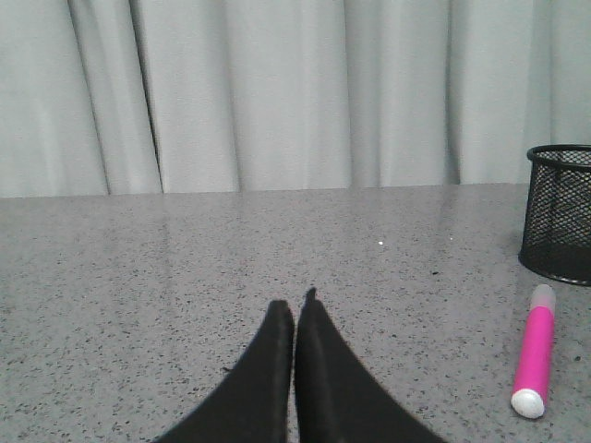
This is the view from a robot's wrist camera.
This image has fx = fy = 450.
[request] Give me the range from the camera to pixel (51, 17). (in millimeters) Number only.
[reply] 545
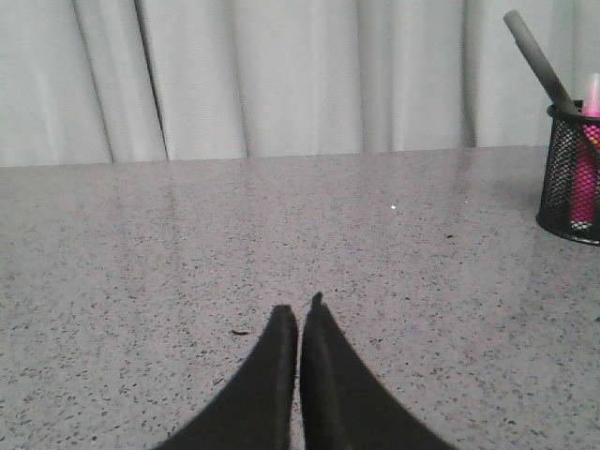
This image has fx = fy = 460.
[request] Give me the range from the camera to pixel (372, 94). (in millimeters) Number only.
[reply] 625
